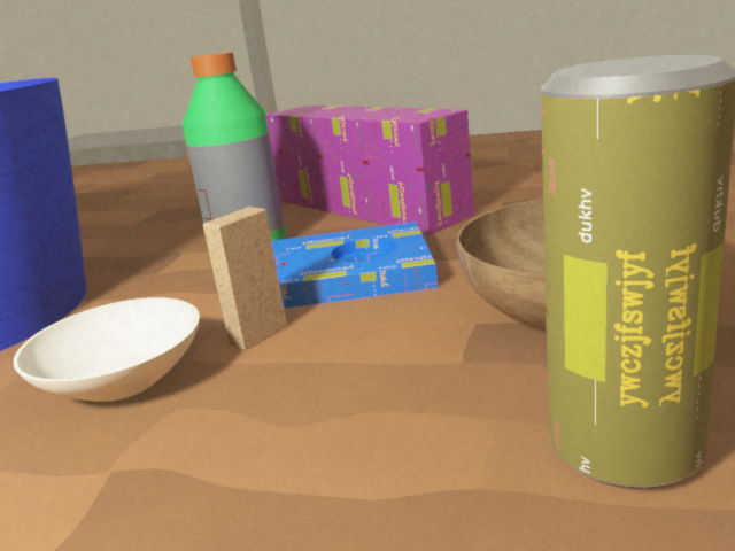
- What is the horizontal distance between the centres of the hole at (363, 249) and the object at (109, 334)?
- Approximately 6.6 inches.
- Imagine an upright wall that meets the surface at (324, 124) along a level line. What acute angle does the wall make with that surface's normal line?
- Approximately 89 deg.
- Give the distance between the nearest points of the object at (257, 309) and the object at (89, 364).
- Approximately 0.5 inches.
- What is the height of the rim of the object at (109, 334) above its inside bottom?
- Approximately 0.9 inches.
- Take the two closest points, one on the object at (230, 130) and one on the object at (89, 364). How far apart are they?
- Approximately 5.0 inches.
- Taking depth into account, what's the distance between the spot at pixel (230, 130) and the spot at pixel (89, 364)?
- Approximately 7.5 inches.
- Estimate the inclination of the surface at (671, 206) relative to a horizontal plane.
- Approximately 90 deg.
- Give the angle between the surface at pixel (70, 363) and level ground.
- Approximately 41 deg.
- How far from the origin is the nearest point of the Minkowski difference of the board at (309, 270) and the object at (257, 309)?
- Approximately 0.7 inches.
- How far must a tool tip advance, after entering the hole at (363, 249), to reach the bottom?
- Approximately 0.3 inches.
